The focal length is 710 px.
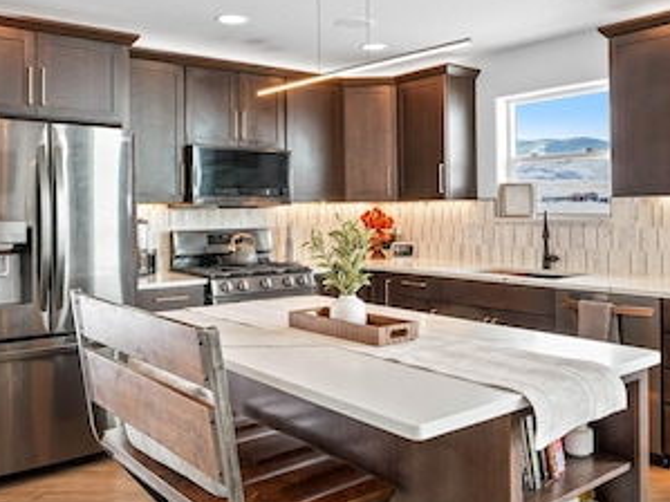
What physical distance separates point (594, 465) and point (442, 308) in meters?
2.72

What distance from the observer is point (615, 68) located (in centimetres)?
393

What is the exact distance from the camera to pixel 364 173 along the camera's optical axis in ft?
18.1

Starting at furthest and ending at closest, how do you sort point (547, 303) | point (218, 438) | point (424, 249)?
1. point (424, 249)
2. point (547, 303)
3. point (218, 438)

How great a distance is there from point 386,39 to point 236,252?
6.21ft

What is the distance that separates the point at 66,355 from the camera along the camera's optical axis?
12.9 ft

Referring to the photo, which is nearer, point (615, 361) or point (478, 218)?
point (615, 361)

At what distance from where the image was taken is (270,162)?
16.9ft

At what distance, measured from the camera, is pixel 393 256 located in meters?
5.71

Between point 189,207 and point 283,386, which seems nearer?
point 283,386

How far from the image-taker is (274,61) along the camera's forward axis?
17.5 feet

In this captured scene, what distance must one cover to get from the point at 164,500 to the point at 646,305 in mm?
2556

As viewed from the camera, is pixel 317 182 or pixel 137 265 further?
pixel 317 182

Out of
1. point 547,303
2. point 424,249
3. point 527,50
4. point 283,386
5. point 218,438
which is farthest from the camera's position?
point 424,249

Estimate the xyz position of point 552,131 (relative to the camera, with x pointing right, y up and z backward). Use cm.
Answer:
(150, 83, -477)

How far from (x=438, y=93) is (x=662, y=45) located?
1754 mm

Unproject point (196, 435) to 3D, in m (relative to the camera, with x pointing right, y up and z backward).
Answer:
(-0.31, -0.41, -1.65)

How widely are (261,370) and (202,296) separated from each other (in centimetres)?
266

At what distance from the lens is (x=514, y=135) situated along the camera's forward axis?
5059 millimetres

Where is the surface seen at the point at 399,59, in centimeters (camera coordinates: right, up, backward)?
(24, 70, -257)

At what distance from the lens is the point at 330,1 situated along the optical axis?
3738mm

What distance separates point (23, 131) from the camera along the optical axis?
3722mm

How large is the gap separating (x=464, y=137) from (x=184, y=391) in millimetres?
3798
